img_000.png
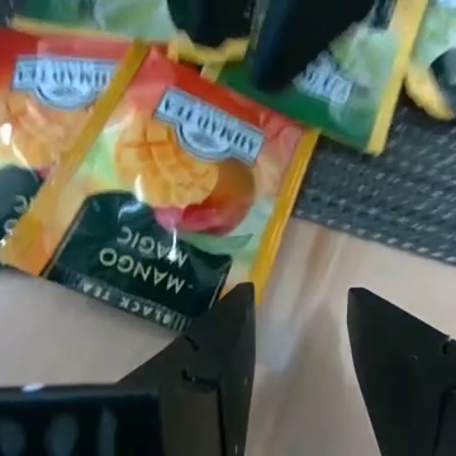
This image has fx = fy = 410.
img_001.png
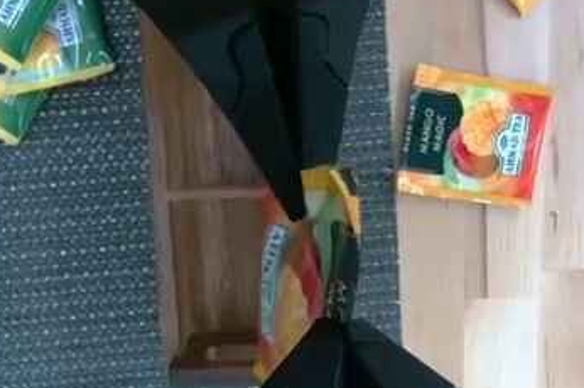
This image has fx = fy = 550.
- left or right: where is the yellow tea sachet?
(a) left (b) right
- b
